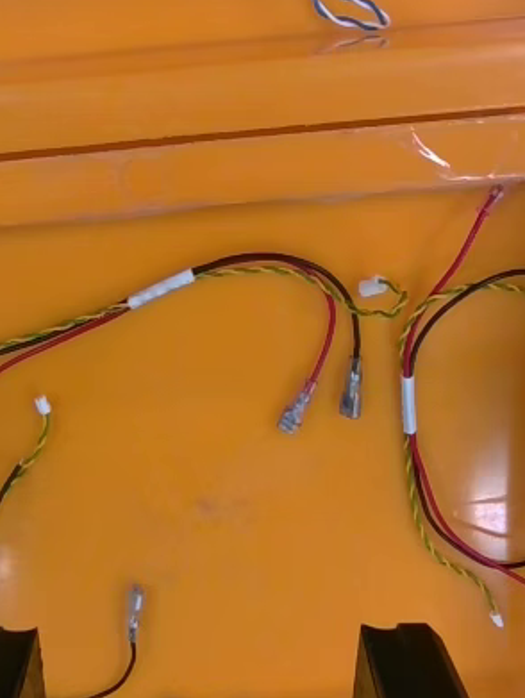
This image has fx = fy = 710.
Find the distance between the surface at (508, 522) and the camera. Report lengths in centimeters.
The depth is 29.0 centimeters.
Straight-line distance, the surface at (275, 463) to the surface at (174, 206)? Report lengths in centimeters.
The distance is about 13.2 centimeters.
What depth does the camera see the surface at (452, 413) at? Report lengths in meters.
It's 0.268 meters away.
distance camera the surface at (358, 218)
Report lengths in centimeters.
Around 23.5 centimeters.
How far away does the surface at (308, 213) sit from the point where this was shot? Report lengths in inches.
That's 9.2 inches.
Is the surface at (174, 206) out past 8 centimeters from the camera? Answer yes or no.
yes
